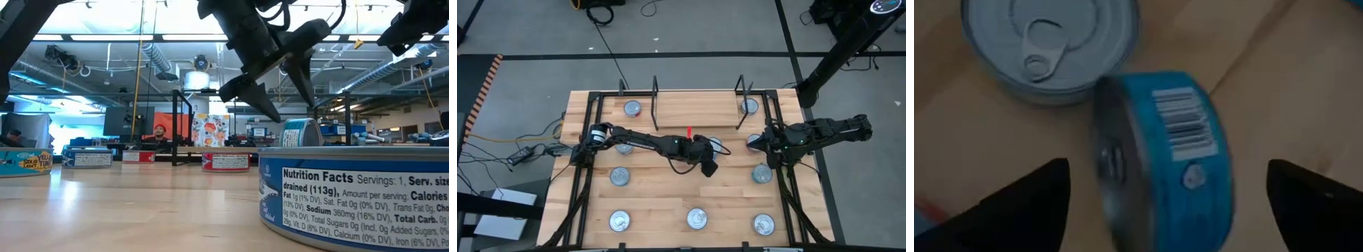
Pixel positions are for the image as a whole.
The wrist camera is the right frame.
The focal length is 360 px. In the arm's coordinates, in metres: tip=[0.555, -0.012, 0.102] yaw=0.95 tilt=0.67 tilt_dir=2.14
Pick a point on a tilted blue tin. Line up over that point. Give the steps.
Tilted blue tin: pixel (1165, 172)
Spot straight below the gripper: (1164, 180)
Gap right in the picture: about 0.000 m
Gap up in the picture: about 0.002 m
Picture right, in the arm's axes = (cos(yaw), sin(yaw)) = (cos(0.95), sin(0.95)) = (0.582, 0.813)
Picture up, in the arm's axes = (-sin(yaw), cos(yaw)) = (-0.813, 0.582)
Move = gap right * picture right + gap up * picture up = 0.000 * (0.582, 0.813) + 0.002 * (-0.813, 0.582) = (-0.002, 0.001) m
Target = tip + move = (0.555, -0.012) + (-0.002, 0.001) = (0.553, -0.011) m
Length of the move = sqrt((-0.002)^2 + 0.001^2) = 0.002 m
Already lined up (within 0.02 m)? 0.002 < 0.02, so yes
